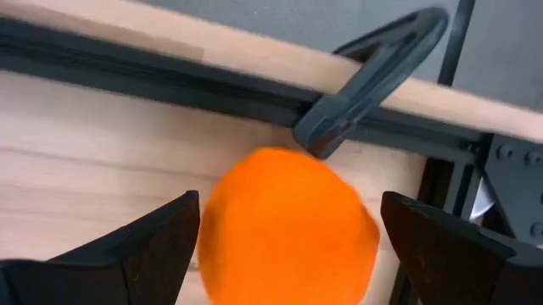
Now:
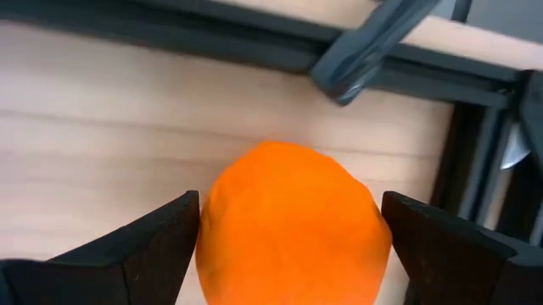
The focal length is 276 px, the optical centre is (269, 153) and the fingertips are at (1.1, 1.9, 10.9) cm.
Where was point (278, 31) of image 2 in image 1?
[265, 92]
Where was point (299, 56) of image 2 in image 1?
[283, 113]
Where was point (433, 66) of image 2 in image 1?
[406, 126]
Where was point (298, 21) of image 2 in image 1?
[281, 85]
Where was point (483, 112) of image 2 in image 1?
[452, 167]
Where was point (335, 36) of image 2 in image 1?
[317, 98]
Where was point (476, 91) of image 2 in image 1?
[446, 148]
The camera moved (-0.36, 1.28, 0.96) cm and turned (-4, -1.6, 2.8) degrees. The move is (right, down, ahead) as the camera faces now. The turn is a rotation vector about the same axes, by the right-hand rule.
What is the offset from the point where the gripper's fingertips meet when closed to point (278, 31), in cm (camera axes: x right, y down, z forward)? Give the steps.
In image 1: (265, 92)
Lens distortion: small
Without the rotation = (265, 92) rotated by (4, 1.6, -2.8) degrees = (269, 72)
Disparity in y = 72 - 31 = 41 px
Pixels from centre = 72 - 153 = -81 px
Depth = (focal length * move down - pixels from centre * move ahead) / disparity = (276 * 1.28 - (-81) * 0.96) / 41 = (353.28 - (-77.76)) / 41 = 431.04 / 41 = 10.5 cm
Right of the camera = (x - centre x) * depth / focal length = (278 - 269) * 10.5 / 276 = 0.3 cm
Down from the camera = (y - centre y) * depth / focal length = (31 - 153) * 10.5 / 276 = -4.6 cm
From the fingertips = (right, down, depth) - fingertips = (0.3, -4.6, 10.5) - (1.1, 1.9, 10.9) = (-0.8, -6.5, -0.4) cm
Is that point where the fingertips would close? no
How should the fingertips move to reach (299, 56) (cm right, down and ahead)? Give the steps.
In image 1: (283, 113)
Lens distortion: small
Without the rotation = (283, 113) rotated by (4, 1.6, -2.8) degrees = (288, 92)
Disparity in y = 92 - 56 = 36 px
Pixels from centre = 92 - 153 = -61 px
Depth = (focal length * move down - pixels from centre * move ahead) / disparity = (276 * 1.28 - (-61) * 0.96) / 36 = (353.28 - (-58.56)) / 36 = 411.84 / 36 = 11.4 cm
Right of the camera = (x - centre x) * depth / focal length = (299 - 269) * 11.4 / 276 = 1.2 cm
Down from the camera = (y - centre y) * depth / focal length = (56 - 153) * 11.4 / 276 = -4.0 cm
From the fingertips = (right, down, depth) - fingertips = (1.2, -4.0, 11.4) - (1.1, 1.9, 10.9) = (0.1, -5.9, 0.5) cm
Is that point where the fingertips would close? no
